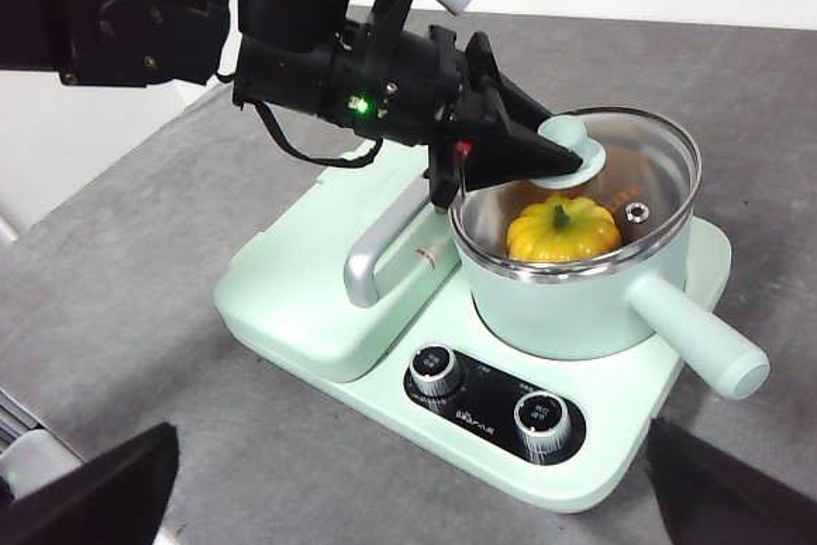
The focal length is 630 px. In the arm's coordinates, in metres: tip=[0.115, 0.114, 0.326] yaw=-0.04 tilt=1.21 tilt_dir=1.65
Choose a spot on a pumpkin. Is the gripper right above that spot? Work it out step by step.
Pumpkin: pixel (562, 227)
Where the gripper would land: below the image
Offset right in the image ≈ 0.051 m
Offset up in the image ≈ 0.283 m
Image right, in the arm's axes = (cos(yaw), sin(yaw)) = (cos(-0.04), sin(-0.04)) = (0.999, -0.040)
Image up, in the arm's axes = (-sin(yaw), cos(yaw)) = (0.040, 0.999)
Move = offset right * image right + offset up * image up = 0.051 * (0.999, -0.040) + 0.283 * (0.040, 0.999) = (0.062, 0.281) m
Goal = tip + move = (0.115, 0.114) + (0.062, 0.281) = (0.177, 0.395) m
Length of the move = sqrt(0.062^2 + 0.281^2) = 0.288 m
Lined up (within 0.02 m)? 0.288 >= 0.02, so no
